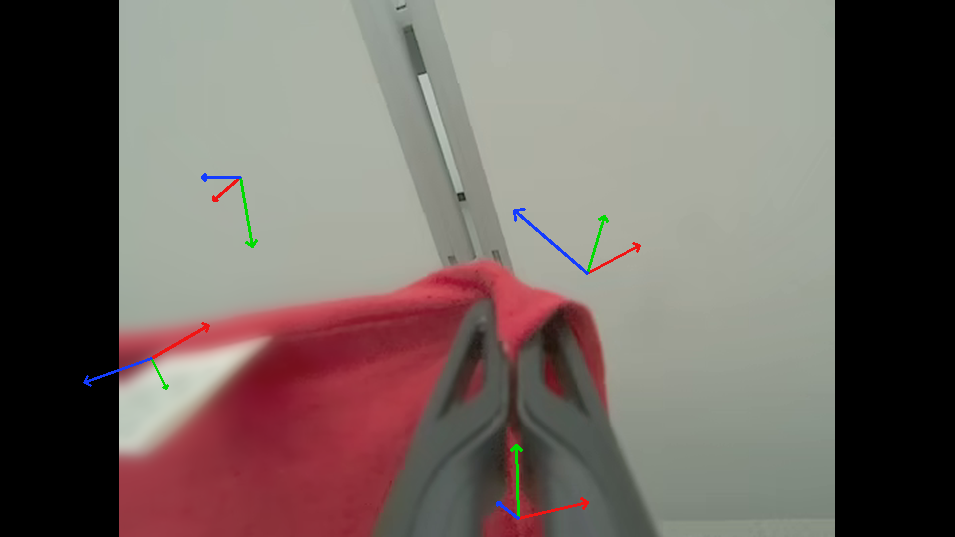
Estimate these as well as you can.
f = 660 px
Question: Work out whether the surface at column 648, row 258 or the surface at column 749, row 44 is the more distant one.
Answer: The more distant is the surface at column 648, row 258.

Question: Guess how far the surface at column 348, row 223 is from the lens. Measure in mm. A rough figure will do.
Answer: 753 mm, roughly.

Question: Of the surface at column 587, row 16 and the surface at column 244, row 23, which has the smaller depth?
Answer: Closer: the surface at column 587, row 16

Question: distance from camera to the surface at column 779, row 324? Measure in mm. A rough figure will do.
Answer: About 647 mm from the camera.

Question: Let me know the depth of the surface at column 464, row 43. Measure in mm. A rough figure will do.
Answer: It's about 634 mm away.

